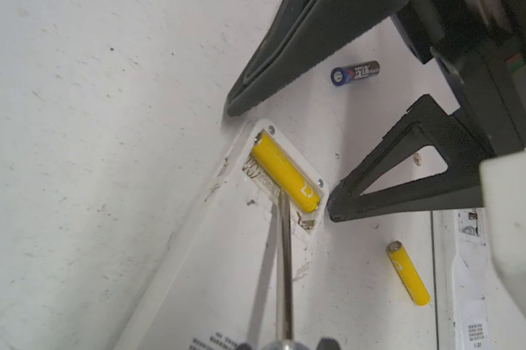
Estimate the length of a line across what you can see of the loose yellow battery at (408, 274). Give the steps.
Physical span ≈ 4.4 cm
Edge pixels: (391, 242), (425, 305)
Span in pixels = √((425 − 391)² + (305 − 242)²) = 72 px
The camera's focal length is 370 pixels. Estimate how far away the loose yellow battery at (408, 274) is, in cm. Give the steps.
Distance from the camera = focal length × physical span ÷ span in pixels = 370 × 4.4 ÷ 72 = 22.6 cm
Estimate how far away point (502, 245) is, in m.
0.066
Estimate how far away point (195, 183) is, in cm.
14.7
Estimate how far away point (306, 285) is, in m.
0.177
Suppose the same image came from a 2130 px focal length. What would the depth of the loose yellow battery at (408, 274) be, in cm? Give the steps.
Distance from the camera = focal length × physical span ÷ span in pixels = 2130 × 4.4 ÷ 72 = 130.2 cm
